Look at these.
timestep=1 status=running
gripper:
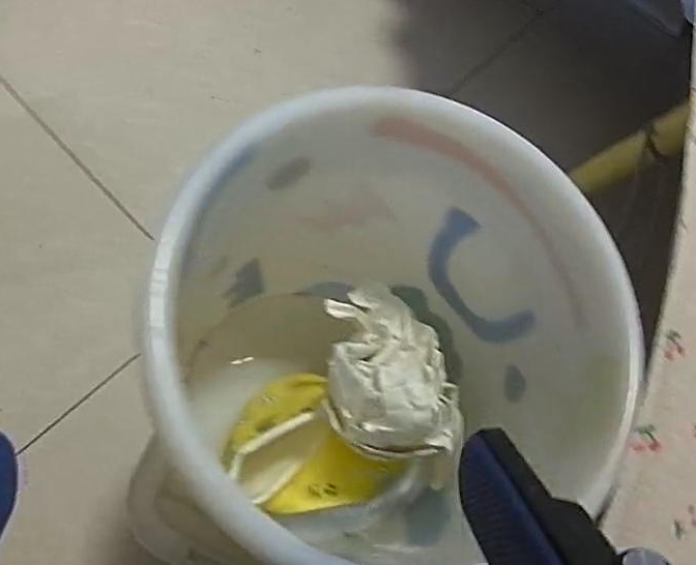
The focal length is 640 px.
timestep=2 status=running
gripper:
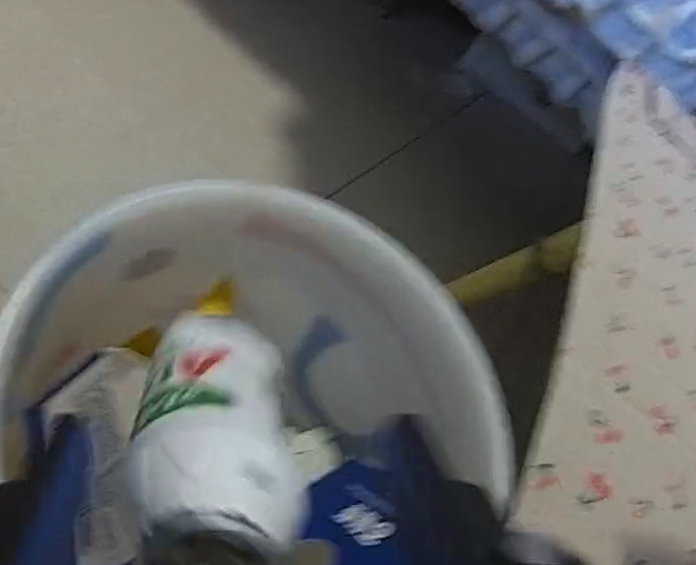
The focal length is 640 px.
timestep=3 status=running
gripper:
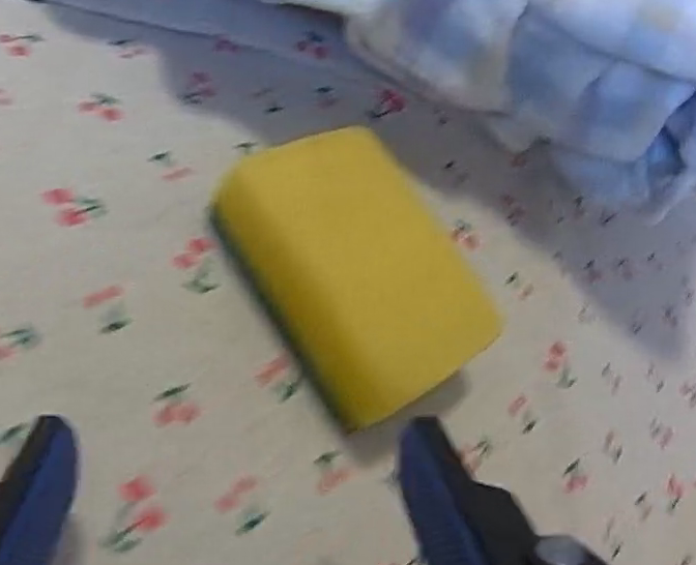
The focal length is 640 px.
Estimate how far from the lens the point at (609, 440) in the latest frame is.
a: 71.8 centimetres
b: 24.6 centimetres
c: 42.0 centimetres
b
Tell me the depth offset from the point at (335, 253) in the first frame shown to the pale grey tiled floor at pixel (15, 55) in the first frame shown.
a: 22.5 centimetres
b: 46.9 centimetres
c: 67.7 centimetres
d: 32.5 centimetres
a
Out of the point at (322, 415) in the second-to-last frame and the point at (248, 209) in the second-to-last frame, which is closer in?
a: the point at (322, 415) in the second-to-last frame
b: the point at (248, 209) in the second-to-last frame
b
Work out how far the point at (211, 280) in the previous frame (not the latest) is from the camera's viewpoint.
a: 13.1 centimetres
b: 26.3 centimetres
b
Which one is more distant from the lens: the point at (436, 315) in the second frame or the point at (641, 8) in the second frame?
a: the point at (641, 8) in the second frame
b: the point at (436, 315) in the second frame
a
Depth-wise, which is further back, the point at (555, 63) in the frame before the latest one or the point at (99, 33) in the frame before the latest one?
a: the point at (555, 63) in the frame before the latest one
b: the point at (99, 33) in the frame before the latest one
b
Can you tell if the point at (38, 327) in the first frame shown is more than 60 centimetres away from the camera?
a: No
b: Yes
a
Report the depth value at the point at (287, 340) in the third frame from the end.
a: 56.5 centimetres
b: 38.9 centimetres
b
